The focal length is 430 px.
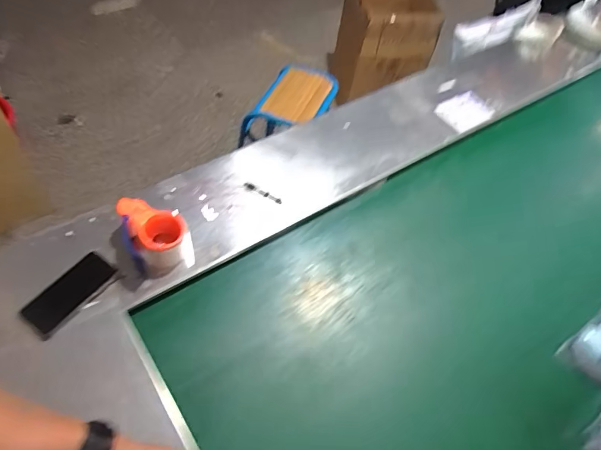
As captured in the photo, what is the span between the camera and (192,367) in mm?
731

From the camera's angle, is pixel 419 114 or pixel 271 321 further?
pixel 419 114

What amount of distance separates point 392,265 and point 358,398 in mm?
295

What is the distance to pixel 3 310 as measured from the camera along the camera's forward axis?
2.362 ft

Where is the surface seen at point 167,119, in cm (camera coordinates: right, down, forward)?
(-64.6, -51.0, 202.2)

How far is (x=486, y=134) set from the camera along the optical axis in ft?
3.868

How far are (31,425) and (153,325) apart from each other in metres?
0.340

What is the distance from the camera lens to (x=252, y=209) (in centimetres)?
92.0

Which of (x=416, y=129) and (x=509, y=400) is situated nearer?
(x=509, y=400)

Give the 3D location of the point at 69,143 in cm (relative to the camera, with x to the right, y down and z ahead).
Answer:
(-109.0, -38.5, 194.2)

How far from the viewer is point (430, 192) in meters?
1.038

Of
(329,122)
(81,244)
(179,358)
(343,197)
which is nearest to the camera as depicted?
(179,358)

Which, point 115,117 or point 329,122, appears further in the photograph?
point 115,117

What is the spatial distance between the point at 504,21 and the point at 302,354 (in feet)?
5.127

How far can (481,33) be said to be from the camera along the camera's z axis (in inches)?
65.98

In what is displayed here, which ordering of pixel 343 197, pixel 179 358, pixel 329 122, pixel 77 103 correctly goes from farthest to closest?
pixel 77 103, pixel 329 122, pixel 343 197, pixel 179 358

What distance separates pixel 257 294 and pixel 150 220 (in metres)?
0.251

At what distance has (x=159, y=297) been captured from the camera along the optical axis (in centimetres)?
79.5

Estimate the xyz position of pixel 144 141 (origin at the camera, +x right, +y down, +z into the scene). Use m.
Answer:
(-0.734, -0.393, 1.958)

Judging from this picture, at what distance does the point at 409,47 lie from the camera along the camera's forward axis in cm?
192.5

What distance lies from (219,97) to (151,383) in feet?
5.853

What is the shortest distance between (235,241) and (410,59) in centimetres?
149.3

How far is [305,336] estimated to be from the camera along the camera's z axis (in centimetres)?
78.7
